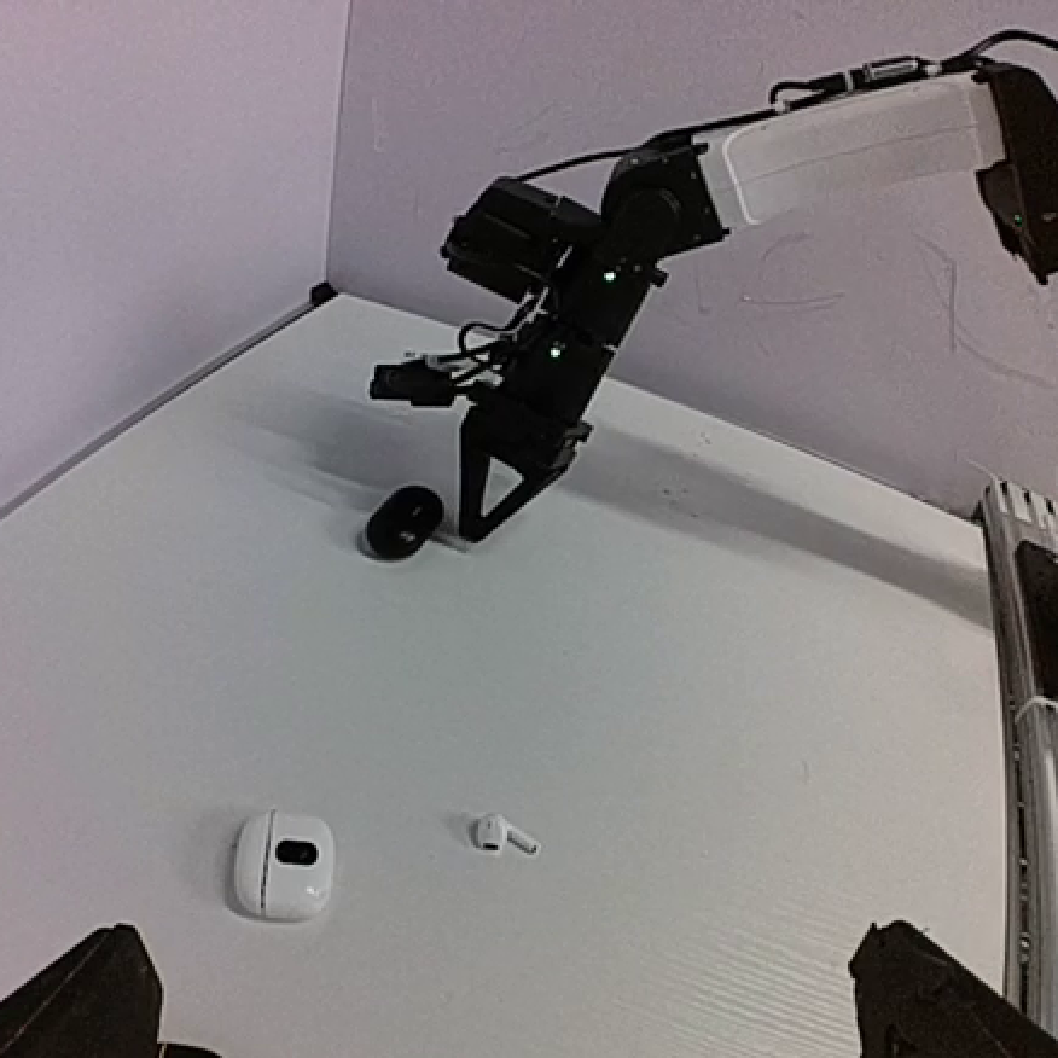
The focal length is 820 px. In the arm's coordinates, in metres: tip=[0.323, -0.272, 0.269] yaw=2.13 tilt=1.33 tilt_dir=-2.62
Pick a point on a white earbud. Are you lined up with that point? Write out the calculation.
White earbud: at (503, 836)
Going straight down, the gripper lands: below the picture
Offset right in the picture ≈ 0.035 m
Offset up in the picture ≈ 0.181 m
Picture right, in the arm's axes = (cos(yaw), sin(yaw)) = (cos(2.13), sin(2.13)) = (-0.531, 0.848)
Picture up, in the arm's axes = (-sin(yaw), cos(yaw)) = (-0.848, -0.531)
Move = offset right × picture right + offset up × picture up = 0.035 × (-0.531, 0.848) + 0.181 × (-0.848, -0.531) = (-0.172, -0.066) m
Target = tip + move = (0.323, -0.272) + (-0.172, -0.066) = (0.151, -0.338) m
Length of the move = √((-0.172)² + (-0.066)²) = 0.184 m
Lined up (within 0.02 m)? 0.184 ≥ 0.02, so no
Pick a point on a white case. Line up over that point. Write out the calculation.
White case: at (283, 863)
Going straight down, the gripper lands: below the picture
Offset right in the picture ≈ -0.067 m
Offset up in the picture ≈ 0.144 m
Picture right, in the arm's axes = (cos(yaw), sin(yaw)) = (cos(2.13), sin(2.13)) = (-0.531, 0.848)
Picture up, in the arm's axes = (-sin(yaw), cos(yaw)) = (-0.848, -0.531)
Move = offset right × picture right + offset up × picture up = -0.067 × (-0.531, 0.848) + 0.144 × (-0.848, -0.531) = (-0.087, -0.133) m
Target = tip + move = (0.323, -0.272) + (-0.087, -0.133) = (0.236, -0.405) m
Length of the move = √((-0.087)² + (-0.133)²) = 0.159 m
Lined up already (within 0.02 m)? 0.159 ≥ 0.02, so no
